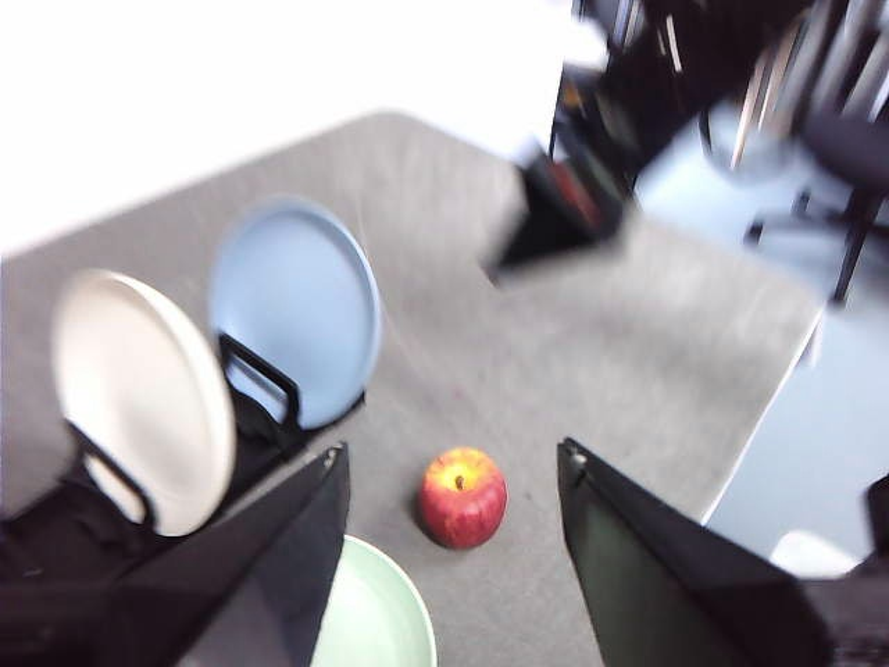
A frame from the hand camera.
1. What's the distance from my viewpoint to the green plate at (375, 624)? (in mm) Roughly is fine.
470 mm
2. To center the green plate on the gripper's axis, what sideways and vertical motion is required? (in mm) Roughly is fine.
Left by 59 mm, then down by 295 mm
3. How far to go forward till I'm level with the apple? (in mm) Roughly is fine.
324 mm
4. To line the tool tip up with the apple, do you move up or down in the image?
Down
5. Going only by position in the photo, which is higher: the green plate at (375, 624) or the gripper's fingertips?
The gripper's fingertips
